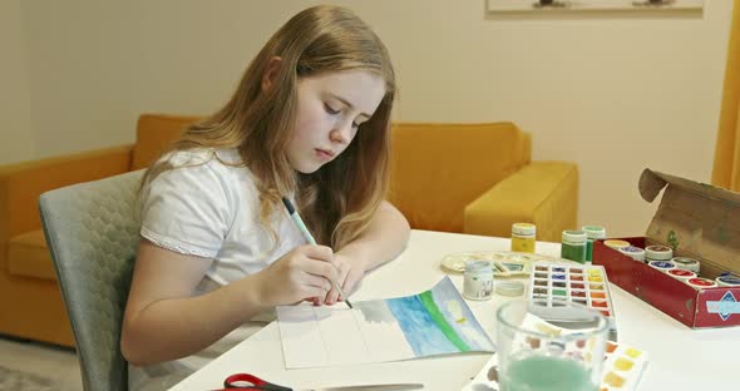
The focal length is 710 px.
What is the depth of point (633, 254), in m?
1.188
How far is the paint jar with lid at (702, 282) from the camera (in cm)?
107.1
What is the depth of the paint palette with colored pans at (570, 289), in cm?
110.8
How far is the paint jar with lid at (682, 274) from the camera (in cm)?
110.9
